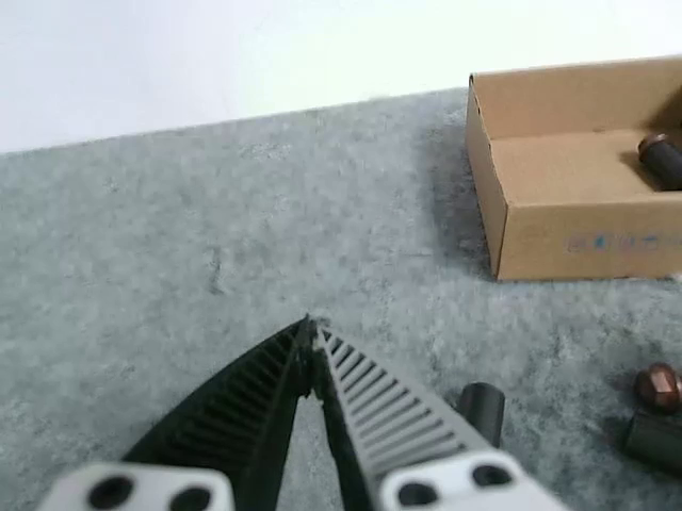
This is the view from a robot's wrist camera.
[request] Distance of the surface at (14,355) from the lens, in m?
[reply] 0.268 m
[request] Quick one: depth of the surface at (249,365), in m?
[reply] 0.111 m
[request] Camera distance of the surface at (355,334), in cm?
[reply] 24.5 cm
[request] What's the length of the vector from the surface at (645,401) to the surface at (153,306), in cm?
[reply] 25.0 cm
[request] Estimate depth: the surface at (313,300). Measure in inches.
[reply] 10.5 in
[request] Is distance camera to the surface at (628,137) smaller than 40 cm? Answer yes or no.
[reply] yes
